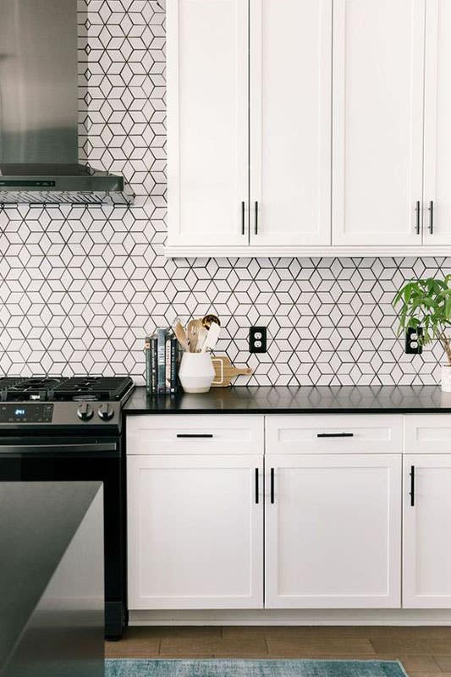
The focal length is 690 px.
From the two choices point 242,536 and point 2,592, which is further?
point 242,536

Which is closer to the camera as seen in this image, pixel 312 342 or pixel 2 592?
pixel 2 592

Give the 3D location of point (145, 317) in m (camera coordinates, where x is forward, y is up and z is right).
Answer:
(3.37, 0.10, -0.39)

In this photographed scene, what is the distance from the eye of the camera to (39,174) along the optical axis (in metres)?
2.94

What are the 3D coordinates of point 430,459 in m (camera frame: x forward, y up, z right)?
(2.77, -0.48, 0.82)

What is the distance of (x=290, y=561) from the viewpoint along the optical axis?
9.12 feet

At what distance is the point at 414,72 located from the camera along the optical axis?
9.74ft

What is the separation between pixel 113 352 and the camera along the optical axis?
3.36 metres

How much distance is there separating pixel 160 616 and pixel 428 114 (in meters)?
2.40

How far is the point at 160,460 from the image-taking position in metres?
2.75

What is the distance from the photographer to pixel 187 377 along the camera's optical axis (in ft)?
10.3

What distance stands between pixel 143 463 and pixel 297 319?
1087 millimetres

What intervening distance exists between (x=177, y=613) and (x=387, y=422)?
1168 mm

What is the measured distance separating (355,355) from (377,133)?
1035mm

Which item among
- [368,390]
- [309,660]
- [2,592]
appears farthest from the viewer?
[368,390]

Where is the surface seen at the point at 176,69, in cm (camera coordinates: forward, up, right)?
(297, 115, -21)

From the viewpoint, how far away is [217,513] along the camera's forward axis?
2.77 meters

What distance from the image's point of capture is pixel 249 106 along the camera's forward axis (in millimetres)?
2977

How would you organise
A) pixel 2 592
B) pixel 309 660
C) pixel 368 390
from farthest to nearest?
pixel 368 390 > pixel 309 660 > pixel 2 592

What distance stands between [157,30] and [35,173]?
3.08 ft

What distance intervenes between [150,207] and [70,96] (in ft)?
2.01

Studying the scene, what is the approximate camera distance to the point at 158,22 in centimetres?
326
